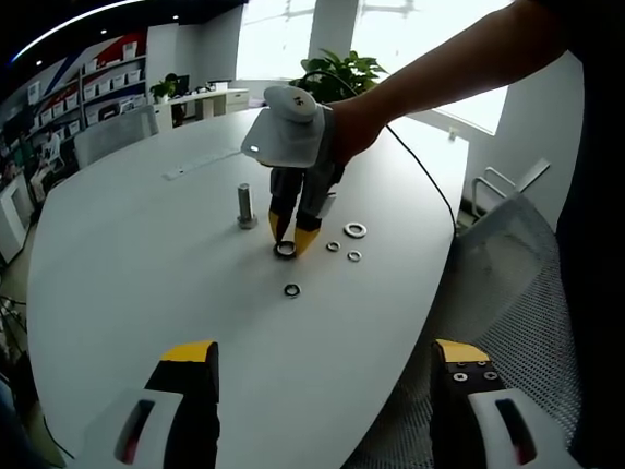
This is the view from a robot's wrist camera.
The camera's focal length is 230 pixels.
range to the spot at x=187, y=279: 0.253 m.
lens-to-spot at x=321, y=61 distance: 0.739 m.
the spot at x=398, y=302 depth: 0.257 m.
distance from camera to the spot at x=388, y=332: 0.225 m.
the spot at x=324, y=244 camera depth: 0.326 m.
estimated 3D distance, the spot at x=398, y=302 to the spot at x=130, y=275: 0.356 m.
